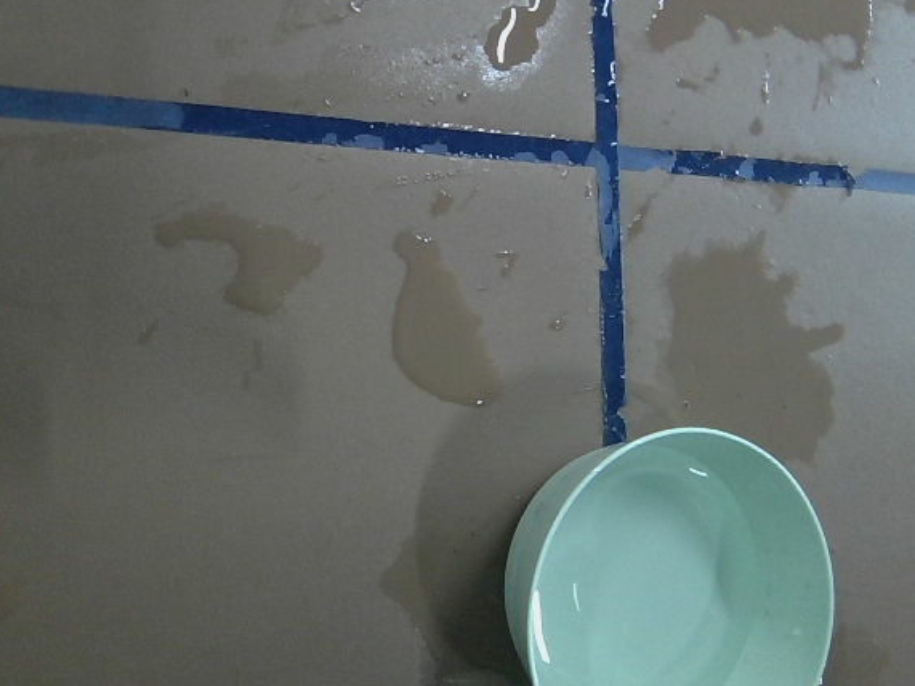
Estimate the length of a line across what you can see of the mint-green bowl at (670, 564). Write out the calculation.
Real size: about 11.4 cm
Edge pixels: (510, 556), (829, 556)
Size in pixels = 829 - 510 = 319 px
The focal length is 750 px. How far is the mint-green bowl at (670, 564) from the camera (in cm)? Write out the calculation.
Distance = focal length * real size / size in pixels = 750 * 11.4 / 319 = 26.8 cm
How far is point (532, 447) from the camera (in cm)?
27.7
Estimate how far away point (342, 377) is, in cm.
25.5
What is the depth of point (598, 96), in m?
0.30
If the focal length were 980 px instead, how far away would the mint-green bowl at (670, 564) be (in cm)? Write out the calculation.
Distance = focal length * real size / size in pixels = 980 * 11.4 / 319 = 35.0 cm
